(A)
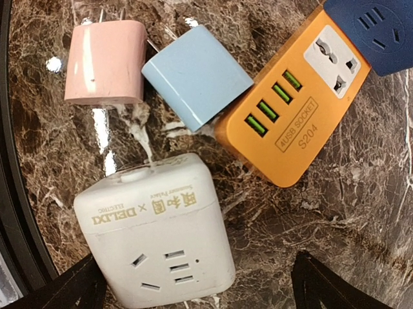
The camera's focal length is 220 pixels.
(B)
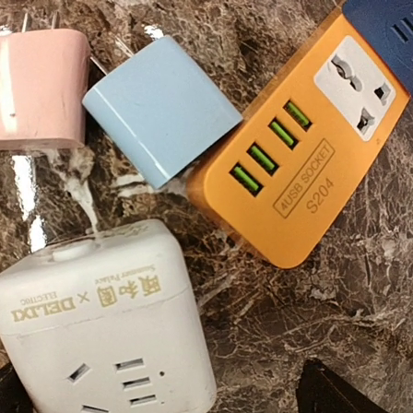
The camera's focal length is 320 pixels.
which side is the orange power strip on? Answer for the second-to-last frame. Right.
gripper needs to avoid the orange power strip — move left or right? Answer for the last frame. Left.
